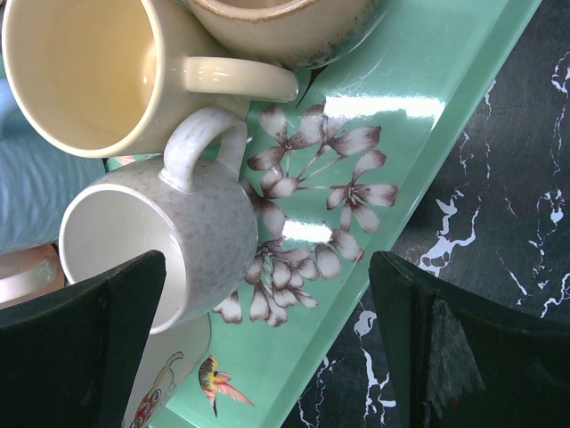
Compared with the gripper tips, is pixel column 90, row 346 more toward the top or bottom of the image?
Bottom.
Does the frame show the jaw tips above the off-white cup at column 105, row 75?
Nope.
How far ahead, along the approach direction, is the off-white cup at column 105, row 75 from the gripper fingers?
About 10.9cm.
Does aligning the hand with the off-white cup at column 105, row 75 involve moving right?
Nope.
